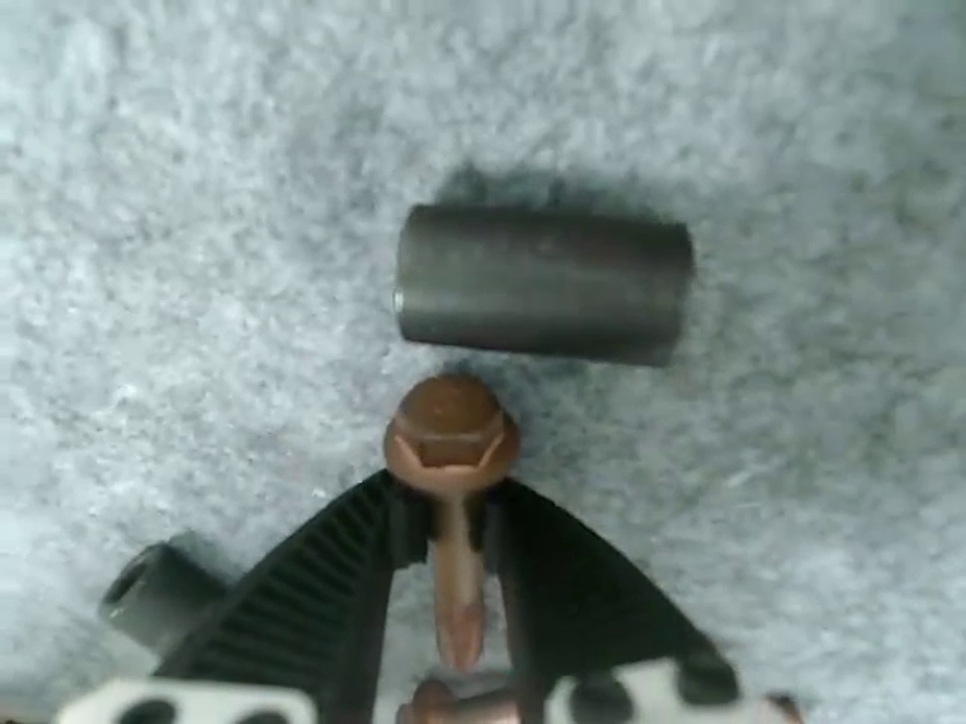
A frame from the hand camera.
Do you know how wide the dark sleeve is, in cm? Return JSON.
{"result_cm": 1.9}
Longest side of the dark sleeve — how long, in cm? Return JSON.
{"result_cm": 3.7}
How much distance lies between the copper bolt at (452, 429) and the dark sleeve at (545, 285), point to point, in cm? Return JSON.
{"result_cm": 2.8}
